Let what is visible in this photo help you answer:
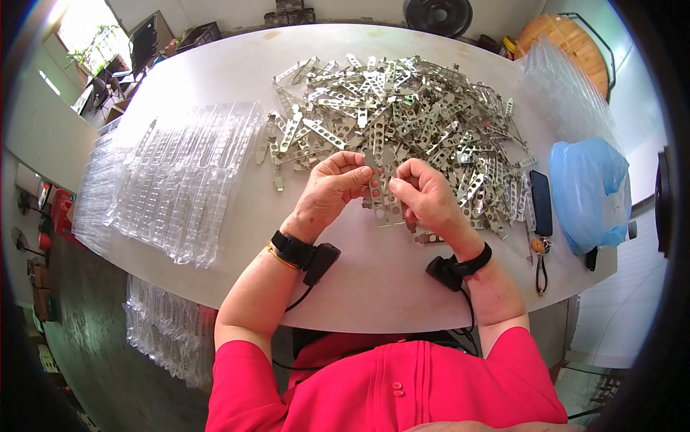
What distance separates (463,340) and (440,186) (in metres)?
0.34

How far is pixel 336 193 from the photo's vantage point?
310 mm

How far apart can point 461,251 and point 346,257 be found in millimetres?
188

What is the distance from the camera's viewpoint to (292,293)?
0.33 meters

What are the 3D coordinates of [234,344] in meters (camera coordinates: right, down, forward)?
(-0.141, 0.196, 0.236)

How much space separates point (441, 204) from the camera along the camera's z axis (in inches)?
10.49

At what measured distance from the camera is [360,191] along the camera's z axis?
351 mm

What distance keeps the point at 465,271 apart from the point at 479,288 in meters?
0.05

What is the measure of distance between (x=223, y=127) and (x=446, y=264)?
51.5cm

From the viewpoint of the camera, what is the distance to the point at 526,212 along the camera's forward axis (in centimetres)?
35.7

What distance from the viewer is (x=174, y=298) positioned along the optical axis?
498 mm

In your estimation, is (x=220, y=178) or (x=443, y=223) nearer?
(x=443, y=223)

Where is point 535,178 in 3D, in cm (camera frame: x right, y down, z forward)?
(49.9, -6.0, 38.0)

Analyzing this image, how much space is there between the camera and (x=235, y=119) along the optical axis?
42.4cm

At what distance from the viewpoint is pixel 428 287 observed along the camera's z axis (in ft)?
1.13

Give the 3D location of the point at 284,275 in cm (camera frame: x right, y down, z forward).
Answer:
(-7.6, 10.6, 30.6)

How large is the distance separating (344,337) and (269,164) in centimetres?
39.0

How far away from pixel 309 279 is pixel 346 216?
129 mm

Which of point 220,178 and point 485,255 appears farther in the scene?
point 220,178

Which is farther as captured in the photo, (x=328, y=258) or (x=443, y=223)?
(x=328, y=258)

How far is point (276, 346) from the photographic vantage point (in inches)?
23.79
